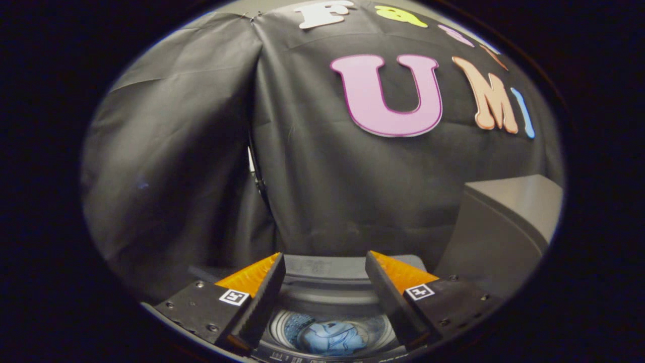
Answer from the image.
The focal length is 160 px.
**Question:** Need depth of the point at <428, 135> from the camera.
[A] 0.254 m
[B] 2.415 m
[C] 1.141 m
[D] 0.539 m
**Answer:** A

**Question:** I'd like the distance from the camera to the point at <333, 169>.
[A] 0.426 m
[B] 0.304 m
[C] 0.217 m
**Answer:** B

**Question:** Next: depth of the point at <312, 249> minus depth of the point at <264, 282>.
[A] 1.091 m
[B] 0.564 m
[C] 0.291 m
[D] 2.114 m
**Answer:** C

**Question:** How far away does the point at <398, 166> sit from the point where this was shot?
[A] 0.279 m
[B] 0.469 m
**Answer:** A

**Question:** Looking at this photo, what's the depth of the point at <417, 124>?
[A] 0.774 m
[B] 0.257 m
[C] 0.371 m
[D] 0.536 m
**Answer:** B

